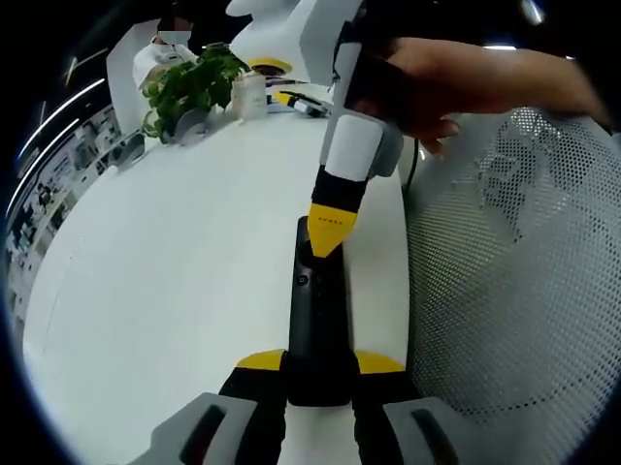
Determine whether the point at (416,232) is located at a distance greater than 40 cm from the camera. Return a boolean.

False

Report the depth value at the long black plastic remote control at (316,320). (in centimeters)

12.5 cm

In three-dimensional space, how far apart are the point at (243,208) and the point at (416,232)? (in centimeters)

18.6 cm

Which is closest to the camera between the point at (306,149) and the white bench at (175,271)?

The white bench at (175,271)

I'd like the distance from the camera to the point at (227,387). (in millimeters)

63 mm

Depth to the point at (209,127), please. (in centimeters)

44.4 cm

